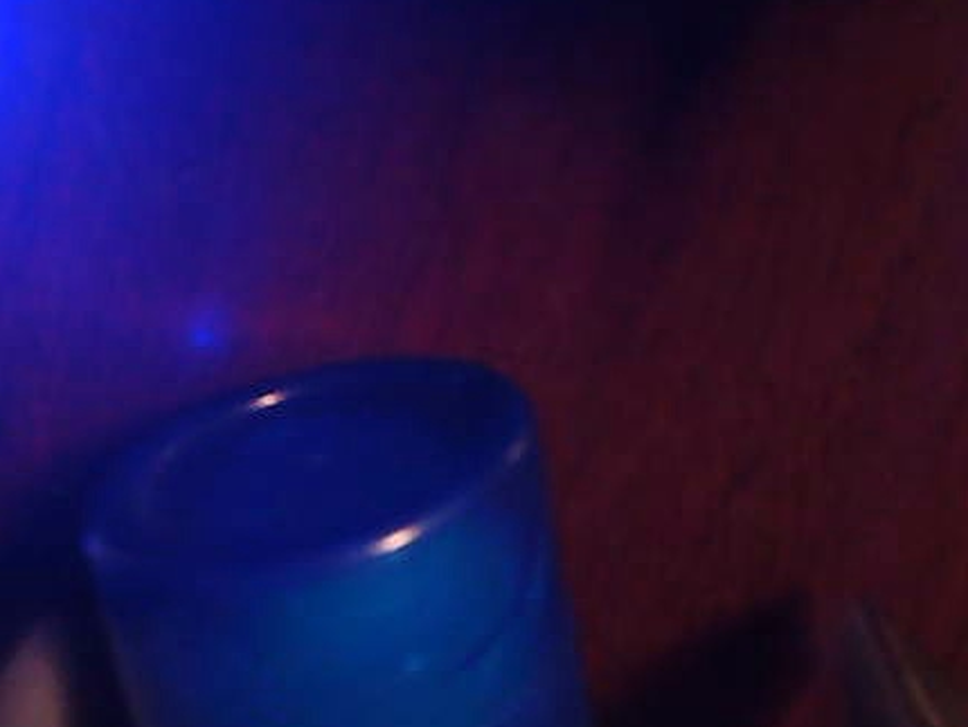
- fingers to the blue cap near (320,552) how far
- 2.4 centimetres
